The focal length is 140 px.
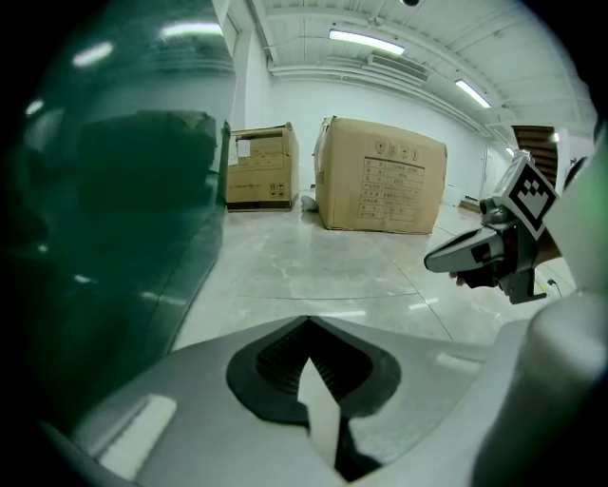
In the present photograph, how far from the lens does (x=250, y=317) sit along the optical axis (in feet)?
0.700

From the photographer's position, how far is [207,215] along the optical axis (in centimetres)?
27.4

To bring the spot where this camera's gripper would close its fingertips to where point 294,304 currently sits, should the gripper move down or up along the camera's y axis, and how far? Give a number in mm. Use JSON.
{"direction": "down", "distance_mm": 59}

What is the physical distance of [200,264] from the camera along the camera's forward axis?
0.255 metres

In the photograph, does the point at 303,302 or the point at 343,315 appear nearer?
the point at 343,315

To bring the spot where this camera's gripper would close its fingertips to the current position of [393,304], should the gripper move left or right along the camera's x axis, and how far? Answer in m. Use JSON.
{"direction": "right", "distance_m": 0.161}

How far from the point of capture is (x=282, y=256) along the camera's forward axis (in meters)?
0.397

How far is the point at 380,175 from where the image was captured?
480 mm

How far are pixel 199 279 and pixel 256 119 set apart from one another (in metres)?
2.262

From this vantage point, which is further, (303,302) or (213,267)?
(213,267)

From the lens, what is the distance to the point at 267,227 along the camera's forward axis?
0.610m

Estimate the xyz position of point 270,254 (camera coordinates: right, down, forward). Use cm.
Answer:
(-10.7, 3.3, 40.4)

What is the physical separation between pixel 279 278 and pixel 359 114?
348.9 centimetres

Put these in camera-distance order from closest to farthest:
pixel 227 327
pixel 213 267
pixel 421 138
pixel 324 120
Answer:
pixel 227 327
pixel 213 267
pixel 421 138
pixel 324 120

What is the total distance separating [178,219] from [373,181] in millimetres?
589

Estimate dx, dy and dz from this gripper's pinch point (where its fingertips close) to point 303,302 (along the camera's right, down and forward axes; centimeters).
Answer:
(-1.4, 5.7, 14.0)

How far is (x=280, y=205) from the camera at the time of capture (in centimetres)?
88.4

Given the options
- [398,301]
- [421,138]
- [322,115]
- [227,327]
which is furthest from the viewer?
[322,115]

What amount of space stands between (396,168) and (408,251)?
31.9cm

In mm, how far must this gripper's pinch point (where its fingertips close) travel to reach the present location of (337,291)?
182

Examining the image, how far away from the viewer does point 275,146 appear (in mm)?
713

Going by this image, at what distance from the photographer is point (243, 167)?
771mm

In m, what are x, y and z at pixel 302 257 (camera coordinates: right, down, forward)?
(-0.013, 0.040, 0.396)

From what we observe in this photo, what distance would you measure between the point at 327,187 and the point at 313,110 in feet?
9.484

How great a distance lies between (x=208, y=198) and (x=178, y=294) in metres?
0.205

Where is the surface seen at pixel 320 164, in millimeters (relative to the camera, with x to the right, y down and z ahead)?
(65, -381, 633)

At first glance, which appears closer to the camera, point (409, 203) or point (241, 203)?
point (409, 203)
